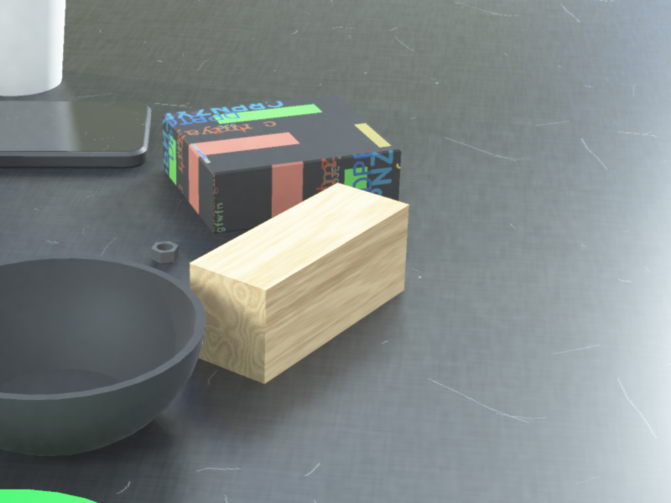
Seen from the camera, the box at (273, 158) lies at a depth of 64 centimeters.
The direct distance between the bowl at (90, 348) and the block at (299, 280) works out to 8 centimeters.
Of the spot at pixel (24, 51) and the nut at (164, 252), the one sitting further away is the spot at pixel (24, 51).
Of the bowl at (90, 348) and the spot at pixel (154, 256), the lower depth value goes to the bowl at (90, 348).
